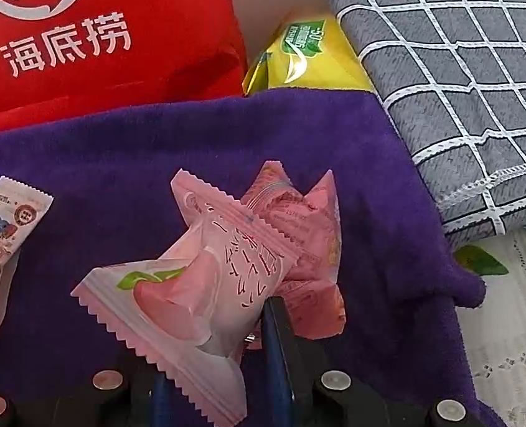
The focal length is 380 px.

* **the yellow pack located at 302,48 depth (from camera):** 9.6 inches
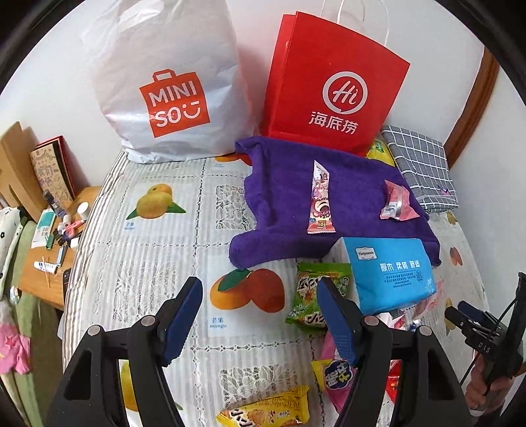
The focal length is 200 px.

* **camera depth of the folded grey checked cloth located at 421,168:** 15.6 inches
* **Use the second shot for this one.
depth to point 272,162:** 13.3 inches
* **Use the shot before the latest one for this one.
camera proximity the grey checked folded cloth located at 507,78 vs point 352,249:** Point 352,249
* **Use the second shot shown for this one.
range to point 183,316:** 3.3 inches
